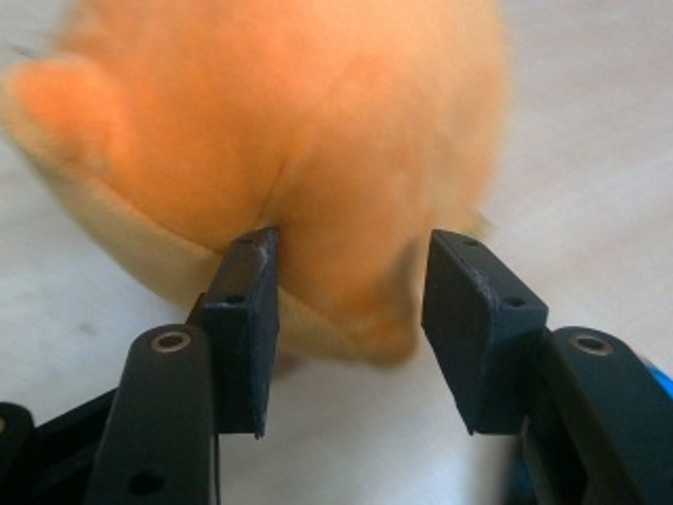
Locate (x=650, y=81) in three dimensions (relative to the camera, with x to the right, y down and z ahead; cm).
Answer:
(15.7, -8.6, 23.7)

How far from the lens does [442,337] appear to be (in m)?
0.099

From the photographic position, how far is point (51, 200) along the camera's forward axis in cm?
17.9

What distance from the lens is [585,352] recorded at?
71 mm

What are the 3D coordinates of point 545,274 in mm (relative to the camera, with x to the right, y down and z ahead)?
(83, 9, 187)

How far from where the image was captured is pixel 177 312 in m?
0.166

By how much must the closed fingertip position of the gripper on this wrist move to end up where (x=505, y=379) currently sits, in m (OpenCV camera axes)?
(0.026, 0.014, -0.034)

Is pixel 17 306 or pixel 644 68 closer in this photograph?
pixel 17 306

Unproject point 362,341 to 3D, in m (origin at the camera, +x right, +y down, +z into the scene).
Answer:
(0.009, 0.030, 0.153)

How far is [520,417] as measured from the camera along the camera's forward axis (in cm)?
8.1

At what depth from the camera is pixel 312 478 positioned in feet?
0.487

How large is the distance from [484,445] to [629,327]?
76 millimetres

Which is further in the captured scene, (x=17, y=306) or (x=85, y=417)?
(x=17, y=306)

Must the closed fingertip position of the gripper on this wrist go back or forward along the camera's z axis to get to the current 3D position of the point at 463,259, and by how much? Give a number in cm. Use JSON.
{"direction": "back", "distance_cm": 2.1}

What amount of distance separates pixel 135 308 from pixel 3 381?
0.050 meters

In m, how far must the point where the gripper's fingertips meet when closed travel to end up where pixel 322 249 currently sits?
0.031

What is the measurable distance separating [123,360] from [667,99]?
0.899ft

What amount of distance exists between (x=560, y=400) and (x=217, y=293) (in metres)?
0.056

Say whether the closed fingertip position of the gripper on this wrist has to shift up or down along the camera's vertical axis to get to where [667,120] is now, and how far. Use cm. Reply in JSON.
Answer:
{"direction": "up", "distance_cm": 7.1}

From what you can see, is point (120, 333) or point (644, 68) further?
point (644, 68)

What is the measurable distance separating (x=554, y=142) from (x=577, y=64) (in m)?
0.054

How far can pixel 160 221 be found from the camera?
144mm

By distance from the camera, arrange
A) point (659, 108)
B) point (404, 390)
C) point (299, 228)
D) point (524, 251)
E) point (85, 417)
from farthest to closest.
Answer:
point (659, 108)
point (524, 251)
point (404, 390)
point (299, 228)
point (85, 417)

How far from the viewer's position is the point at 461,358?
0.089 metres

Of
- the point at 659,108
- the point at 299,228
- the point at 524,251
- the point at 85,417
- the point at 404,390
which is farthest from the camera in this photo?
the point at 659,108

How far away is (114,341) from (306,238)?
8.1 centimetres

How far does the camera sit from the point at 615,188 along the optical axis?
207 mm
